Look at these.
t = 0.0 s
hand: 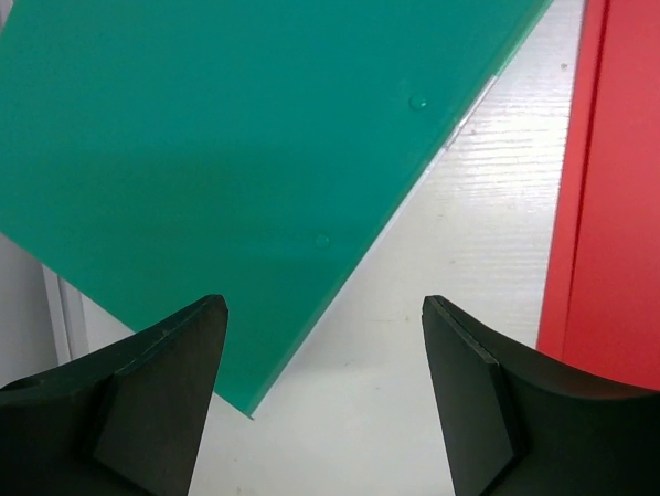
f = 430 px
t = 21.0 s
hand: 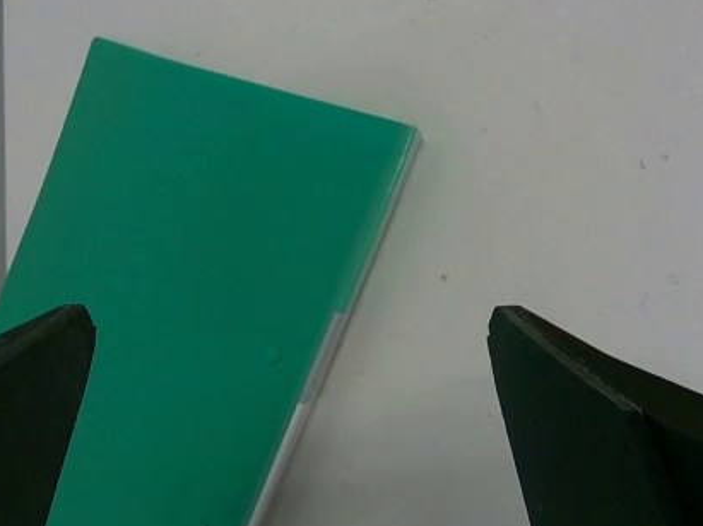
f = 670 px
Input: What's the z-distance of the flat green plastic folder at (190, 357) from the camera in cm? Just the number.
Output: 31.3
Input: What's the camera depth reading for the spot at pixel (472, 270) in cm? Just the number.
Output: 27.2
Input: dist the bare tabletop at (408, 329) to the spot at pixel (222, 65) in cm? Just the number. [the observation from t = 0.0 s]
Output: 17.9
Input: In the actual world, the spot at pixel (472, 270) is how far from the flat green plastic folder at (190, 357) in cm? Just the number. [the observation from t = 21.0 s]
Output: 13.8
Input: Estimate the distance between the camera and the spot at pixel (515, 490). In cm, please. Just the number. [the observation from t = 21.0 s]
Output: 25.3
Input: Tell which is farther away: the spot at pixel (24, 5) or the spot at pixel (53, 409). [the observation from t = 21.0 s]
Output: spot at pixel (24, 5)
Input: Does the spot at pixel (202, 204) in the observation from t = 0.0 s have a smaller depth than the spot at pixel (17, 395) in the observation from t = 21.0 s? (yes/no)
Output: no
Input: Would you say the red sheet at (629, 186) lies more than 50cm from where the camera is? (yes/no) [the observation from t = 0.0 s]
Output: no
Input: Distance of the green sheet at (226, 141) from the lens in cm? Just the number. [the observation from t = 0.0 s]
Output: 23.3
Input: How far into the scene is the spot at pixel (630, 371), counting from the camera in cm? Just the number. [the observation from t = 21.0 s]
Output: 10.3
